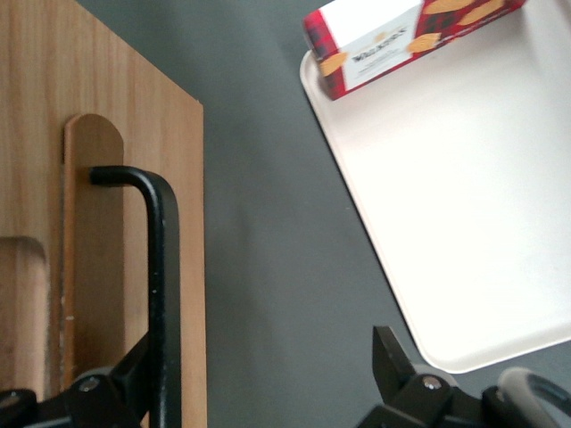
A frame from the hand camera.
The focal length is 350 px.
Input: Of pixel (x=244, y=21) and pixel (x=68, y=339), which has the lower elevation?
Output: Pixel (x=244, y=21).
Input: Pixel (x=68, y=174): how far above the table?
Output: 26.9 cm.
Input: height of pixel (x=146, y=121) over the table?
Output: 18.9 cm.
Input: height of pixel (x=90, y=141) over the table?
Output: 25.6 cm.
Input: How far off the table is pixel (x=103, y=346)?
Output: 26.1 cm.
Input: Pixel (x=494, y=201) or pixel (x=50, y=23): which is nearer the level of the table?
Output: Pixel (x=494, y=201).
